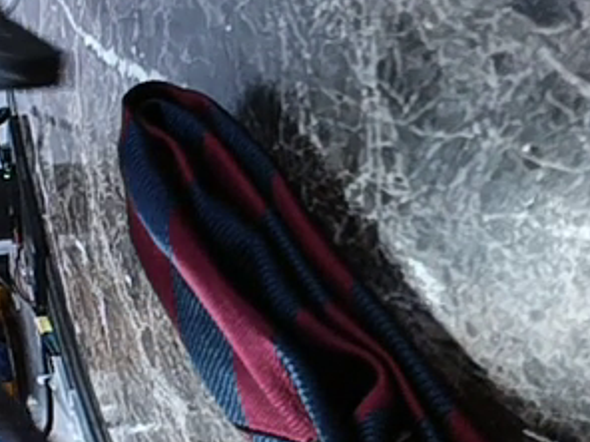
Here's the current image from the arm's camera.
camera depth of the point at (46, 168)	44.3cm.
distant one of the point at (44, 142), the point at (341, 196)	The point at (44, 142).
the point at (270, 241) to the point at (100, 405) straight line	28.2cm.
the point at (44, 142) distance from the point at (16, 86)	35.4cm.
